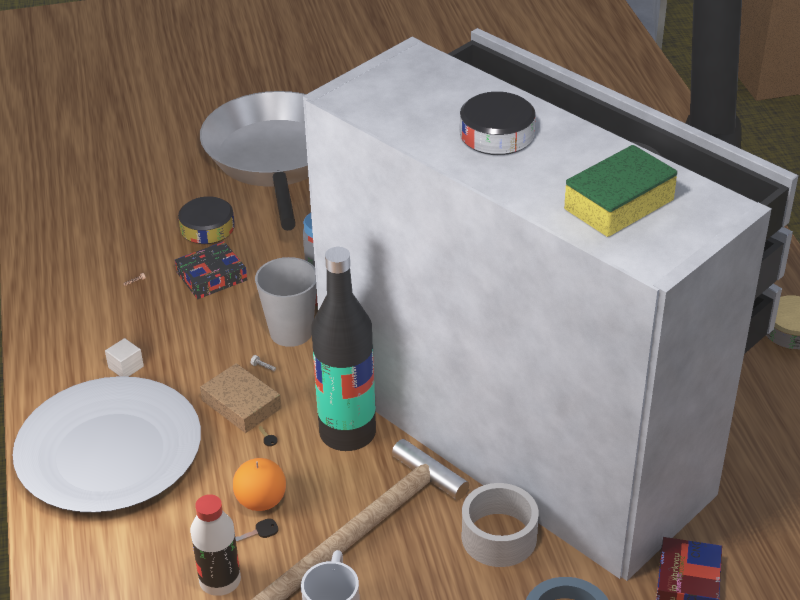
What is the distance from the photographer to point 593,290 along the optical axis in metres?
1.502

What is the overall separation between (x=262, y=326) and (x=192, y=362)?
0.391 ft

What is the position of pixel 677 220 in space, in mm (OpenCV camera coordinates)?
(292, -84, 1519)

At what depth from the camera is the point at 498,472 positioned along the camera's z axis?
71.00 inches

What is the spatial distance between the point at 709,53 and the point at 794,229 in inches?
48.68

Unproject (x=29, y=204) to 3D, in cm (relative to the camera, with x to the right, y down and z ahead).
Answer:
(-59.5, -15.3, 231.8)

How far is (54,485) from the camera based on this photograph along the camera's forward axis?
1.843 meters

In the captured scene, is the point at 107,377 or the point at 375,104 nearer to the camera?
the point at 375,104

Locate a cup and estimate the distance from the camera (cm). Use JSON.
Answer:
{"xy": [288, 299], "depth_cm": 197.6}

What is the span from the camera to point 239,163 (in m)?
2.387

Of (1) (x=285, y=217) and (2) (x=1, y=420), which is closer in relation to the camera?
(1) (x=285, y=217)

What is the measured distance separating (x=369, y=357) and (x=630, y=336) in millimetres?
423

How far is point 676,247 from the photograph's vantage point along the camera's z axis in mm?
1484

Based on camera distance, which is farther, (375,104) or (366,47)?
(366,47)

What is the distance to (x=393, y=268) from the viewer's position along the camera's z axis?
5.735 feet

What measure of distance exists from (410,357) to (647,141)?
1.303 feet

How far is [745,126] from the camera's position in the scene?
353.8 cm

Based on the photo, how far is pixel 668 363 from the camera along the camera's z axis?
4.974ft
